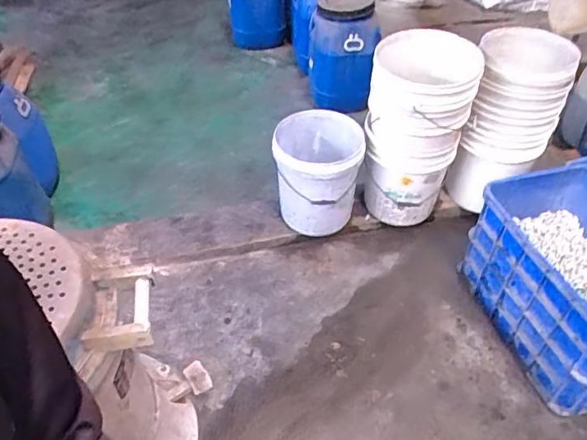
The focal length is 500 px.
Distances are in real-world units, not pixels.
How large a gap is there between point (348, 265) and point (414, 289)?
0.249m

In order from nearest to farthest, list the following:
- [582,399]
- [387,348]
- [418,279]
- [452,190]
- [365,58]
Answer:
[582,399] → [387,348] → [418,279] → [452,190] → [365,58]

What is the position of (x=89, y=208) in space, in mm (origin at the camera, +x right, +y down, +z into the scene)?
(-905, -52, 2221)

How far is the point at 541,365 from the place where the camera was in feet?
4.626

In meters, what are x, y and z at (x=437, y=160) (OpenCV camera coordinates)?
(0.472, -0.194, 1.624)

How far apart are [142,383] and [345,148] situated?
983 mm

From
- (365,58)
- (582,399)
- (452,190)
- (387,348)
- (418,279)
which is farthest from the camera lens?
(365,58)

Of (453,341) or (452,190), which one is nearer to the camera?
(453,341)

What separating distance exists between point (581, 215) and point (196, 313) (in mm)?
1398

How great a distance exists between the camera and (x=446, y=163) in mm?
1656

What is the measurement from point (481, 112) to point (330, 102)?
44.28 inches

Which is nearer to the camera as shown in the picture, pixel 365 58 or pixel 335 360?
pixel 335 360

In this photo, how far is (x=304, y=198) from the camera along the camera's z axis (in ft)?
5.473

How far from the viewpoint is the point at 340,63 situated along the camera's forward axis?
2492 mm

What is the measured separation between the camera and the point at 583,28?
185.7 cm

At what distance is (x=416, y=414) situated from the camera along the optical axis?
1.384 m

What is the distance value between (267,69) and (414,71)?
1291mm

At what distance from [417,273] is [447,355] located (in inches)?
12.94

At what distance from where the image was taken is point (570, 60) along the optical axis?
158.0 cm

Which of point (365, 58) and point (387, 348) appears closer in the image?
point (387, 348)

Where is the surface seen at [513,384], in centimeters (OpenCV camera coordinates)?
(65.3, 48.9, 145.2)

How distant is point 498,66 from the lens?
1586mm

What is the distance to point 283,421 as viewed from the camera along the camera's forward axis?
136.9 centimetres
